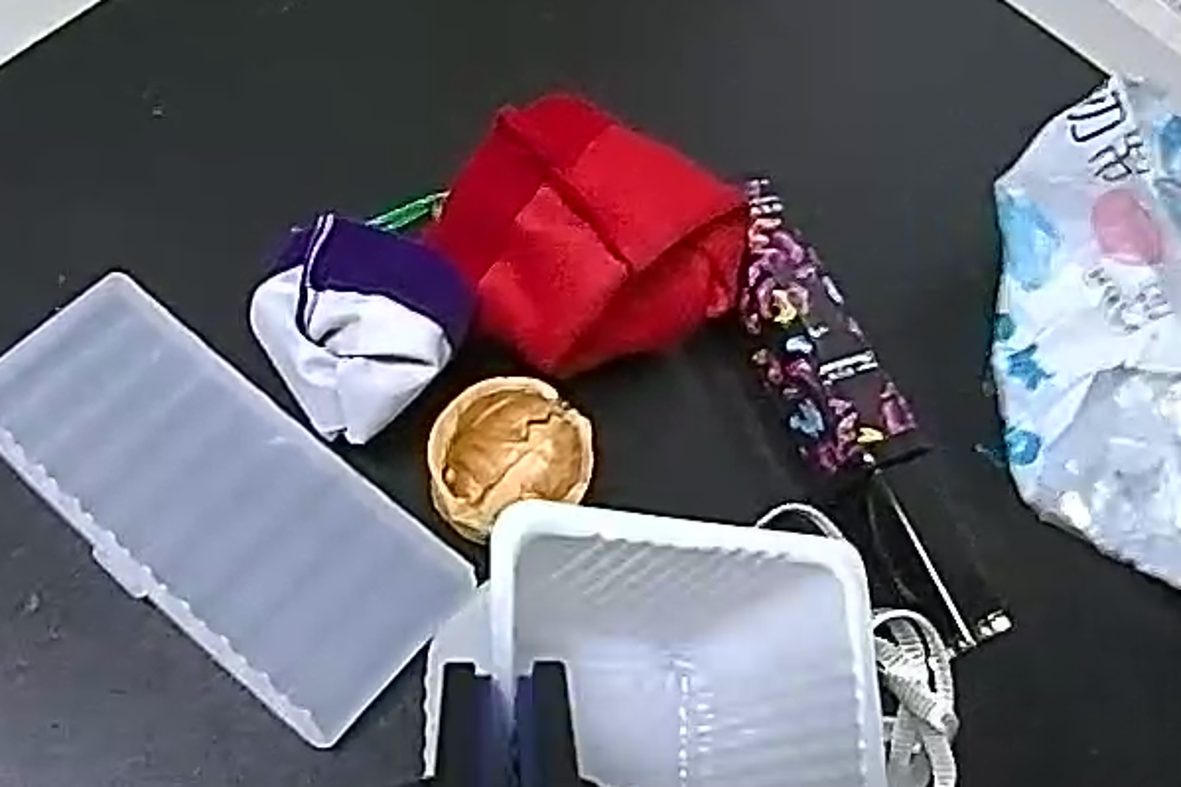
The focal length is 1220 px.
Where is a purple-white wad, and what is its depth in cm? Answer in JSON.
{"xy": [363, 332], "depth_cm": 24.0}
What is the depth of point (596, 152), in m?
0.252
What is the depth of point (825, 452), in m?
0.273
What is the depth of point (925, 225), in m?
0.328
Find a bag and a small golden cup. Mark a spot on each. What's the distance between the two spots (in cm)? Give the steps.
Bag: pixel (1122, 312), depth: about 26.0 cm
Small golden cup: pixel (511, 454), depth: about 25.5 cm
Gap in the image plane: about 14.9 cm
Depth gap = 26.0 - 25.5 = 0.5 cm
Total distance = sqrt(gap in the image plane^2 + depth gap^2) = sqrt(14.9^2 + 0.5^2) = 14.9 cm
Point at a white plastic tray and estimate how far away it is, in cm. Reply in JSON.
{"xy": [698, 687], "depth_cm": 16.7}
